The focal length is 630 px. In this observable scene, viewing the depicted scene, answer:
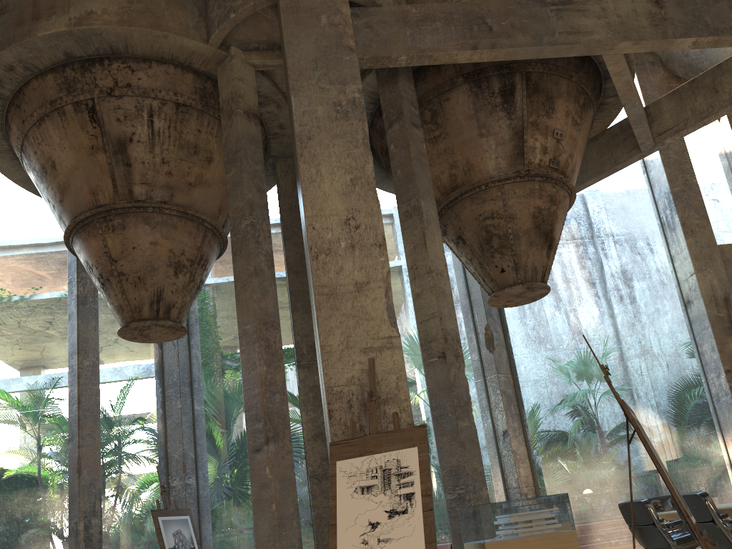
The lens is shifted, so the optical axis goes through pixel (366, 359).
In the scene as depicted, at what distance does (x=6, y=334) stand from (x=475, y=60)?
43.4 m

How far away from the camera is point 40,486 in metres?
35.0

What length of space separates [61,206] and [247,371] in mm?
3395

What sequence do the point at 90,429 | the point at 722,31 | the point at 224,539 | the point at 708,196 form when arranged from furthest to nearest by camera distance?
the point at 708,196, the point at 224,539, the point at 90,429, the point at 722,31

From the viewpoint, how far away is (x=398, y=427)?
417cm

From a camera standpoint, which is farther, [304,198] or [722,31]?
[722,31]

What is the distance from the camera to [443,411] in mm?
6247

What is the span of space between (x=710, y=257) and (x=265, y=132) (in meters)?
8.02

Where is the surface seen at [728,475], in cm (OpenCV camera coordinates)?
(2537, 808, 4394)

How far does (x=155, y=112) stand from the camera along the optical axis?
7170 mm

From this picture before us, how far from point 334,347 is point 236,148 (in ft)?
10.7

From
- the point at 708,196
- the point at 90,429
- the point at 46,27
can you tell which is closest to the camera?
the point at 46,27

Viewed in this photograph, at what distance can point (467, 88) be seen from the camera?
760 cm

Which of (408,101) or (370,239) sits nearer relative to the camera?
(370,239)

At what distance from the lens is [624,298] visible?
52.3 m

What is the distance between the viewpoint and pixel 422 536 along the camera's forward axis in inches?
148

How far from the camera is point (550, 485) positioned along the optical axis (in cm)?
4536

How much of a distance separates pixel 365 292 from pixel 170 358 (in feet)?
20.8

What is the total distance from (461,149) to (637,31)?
2.26 meters

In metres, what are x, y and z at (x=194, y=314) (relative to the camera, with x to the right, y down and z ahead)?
(-10.05, -2.66, 36.87)

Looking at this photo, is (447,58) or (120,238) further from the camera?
(120,238)

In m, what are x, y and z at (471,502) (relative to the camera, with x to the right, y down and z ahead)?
(0.99, 1.35, 5.92)

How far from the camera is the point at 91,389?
29.5 ft
